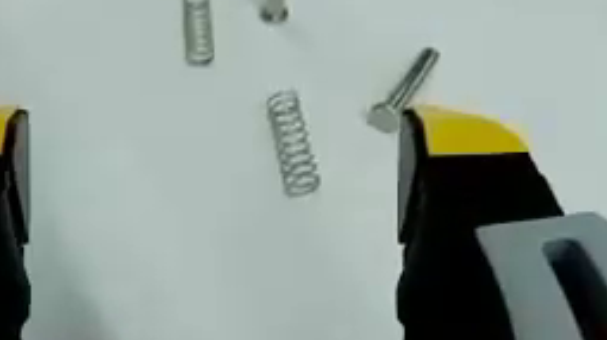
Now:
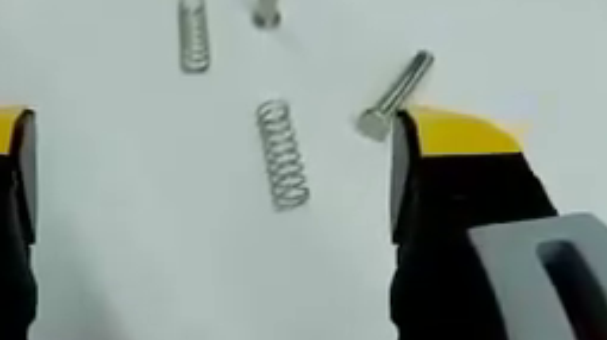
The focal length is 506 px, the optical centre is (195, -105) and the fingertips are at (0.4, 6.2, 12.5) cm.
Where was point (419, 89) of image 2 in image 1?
[425, 86]
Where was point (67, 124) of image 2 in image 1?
[66, 121]
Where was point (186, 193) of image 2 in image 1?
[198, 182]
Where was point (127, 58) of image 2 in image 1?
[136, 50]
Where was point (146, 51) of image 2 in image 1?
[151, 44]
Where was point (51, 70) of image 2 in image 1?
[54, 64]
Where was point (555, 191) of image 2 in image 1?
[559, 191]
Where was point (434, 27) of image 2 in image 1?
[435, 28]
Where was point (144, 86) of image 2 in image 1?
[148, 80]
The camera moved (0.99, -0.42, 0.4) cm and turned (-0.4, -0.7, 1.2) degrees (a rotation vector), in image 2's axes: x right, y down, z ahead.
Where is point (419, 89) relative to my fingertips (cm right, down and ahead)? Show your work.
Same point in image 1: (425, 86)
Lens distortion: too large to triangulate
Depth ≈ 23.2 cm
Right of the camera ≈ 11.7 cm
Down from the camera ≈ 10.2 cm
From the fingertips = (right, down, depth) - fingertips = (11.7, 10.2, 23.2) - (0.4, 6.2, 12.5) = (11.3, 4.0, 10.7) cm
Between the fingers? no
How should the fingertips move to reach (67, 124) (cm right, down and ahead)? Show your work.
Same point in image 1: (66, 121)
Lens distortion: too large to triangulate
Depth ≈ 22.4 cm
Right of the camera ≈ -6.3 cm
Down from the camera ≈ 11.3 cm
From the fingertips = (right, down, depth) - fingertips = (-6.3, 11.3, 22.4) - (0.4, 6.2, 12.5) = (-6.7, 5.1, 9.9) cm
Between the fingers? no
